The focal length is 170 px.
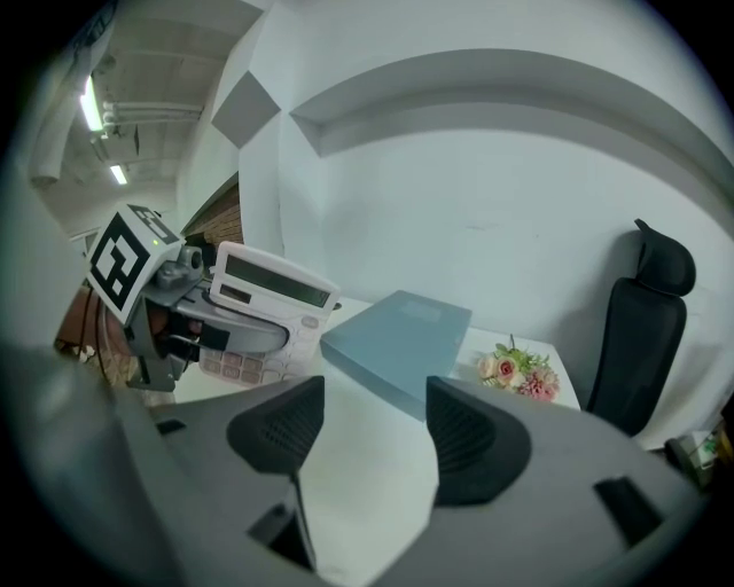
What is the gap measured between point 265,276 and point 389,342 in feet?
0.847

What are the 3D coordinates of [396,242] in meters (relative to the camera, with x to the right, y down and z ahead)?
(0.078, -0.162, 0.568)

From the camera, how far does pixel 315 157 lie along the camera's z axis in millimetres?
591

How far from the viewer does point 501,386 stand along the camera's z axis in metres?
0.202

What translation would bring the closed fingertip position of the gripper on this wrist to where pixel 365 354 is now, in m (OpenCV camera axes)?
(-0.007, 0.061, 0.186)

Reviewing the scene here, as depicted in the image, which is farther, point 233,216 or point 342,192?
point 233,216

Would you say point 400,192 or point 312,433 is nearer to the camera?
point 312,433

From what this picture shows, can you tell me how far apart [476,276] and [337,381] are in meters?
0.467

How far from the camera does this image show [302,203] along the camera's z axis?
1.977 ft

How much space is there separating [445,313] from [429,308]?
0.145 ft

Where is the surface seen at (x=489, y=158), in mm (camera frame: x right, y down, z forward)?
(316, -359, 348)

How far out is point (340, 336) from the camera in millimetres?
338

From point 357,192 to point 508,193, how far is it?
1.598 ft

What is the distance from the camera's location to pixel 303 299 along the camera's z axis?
141mm

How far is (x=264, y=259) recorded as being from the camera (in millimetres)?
116

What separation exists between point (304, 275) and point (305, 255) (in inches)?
23.53

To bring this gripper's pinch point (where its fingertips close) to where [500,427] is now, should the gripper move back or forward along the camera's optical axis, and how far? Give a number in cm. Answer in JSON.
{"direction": "back", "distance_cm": 6.8}

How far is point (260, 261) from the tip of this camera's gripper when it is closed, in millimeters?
108

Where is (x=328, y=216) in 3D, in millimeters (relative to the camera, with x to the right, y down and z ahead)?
(-186, -310, 676)

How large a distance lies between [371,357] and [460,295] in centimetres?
37.4

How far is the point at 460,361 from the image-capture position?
1.145 feet

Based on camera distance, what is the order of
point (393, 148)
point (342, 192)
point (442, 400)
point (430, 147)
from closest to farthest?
1. point (442, 400)
2. point (430, 147)
3. point (393, 148)
4. point (342, 192)

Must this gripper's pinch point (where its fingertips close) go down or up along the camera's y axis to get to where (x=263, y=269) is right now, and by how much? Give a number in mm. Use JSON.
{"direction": "up", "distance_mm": 69}

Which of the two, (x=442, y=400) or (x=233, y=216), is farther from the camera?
(x=233, y=216)

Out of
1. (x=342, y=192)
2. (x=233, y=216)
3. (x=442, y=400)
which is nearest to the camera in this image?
(x=442, y=400)

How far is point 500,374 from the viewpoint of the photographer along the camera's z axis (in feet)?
0.681

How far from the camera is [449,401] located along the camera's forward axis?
0.221ft
